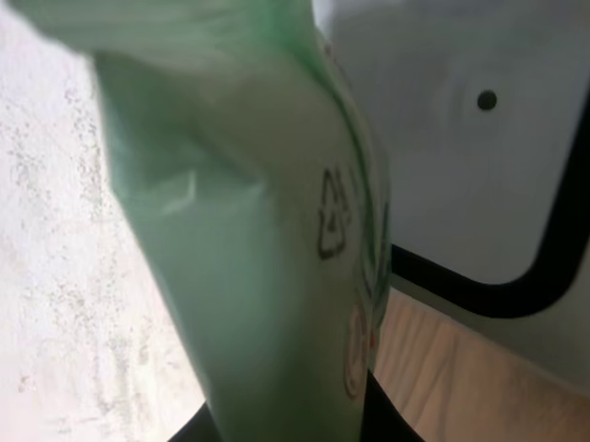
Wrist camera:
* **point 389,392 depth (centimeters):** 23.5
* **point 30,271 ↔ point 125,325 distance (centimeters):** 5.0
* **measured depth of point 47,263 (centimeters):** 16.9
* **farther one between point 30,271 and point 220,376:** point 30,271
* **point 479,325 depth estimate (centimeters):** 7.9
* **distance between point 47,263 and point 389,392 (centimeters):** 19.3
